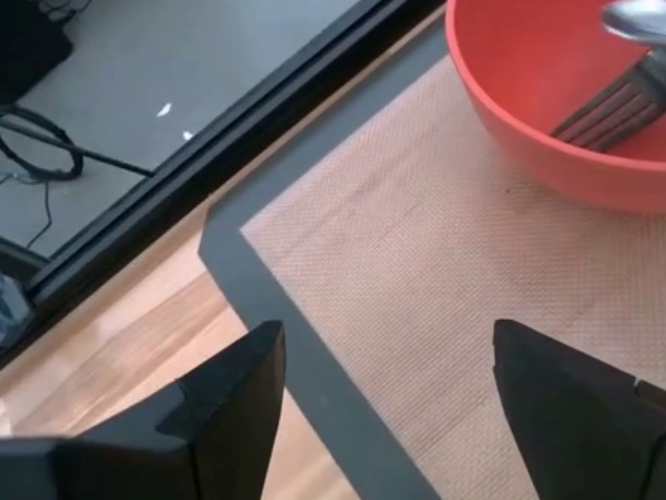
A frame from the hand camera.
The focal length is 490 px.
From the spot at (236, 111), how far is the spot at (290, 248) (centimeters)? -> 9cm
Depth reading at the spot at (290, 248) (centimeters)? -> 25cm
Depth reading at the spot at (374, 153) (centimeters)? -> 26cm
